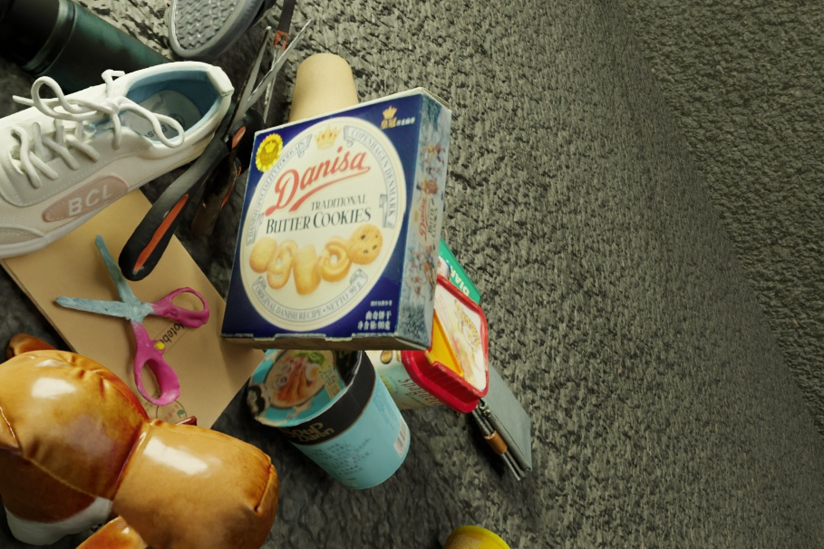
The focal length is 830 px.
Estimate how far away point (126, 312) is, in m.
0.593
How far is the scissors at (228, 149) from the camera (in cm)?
60.6
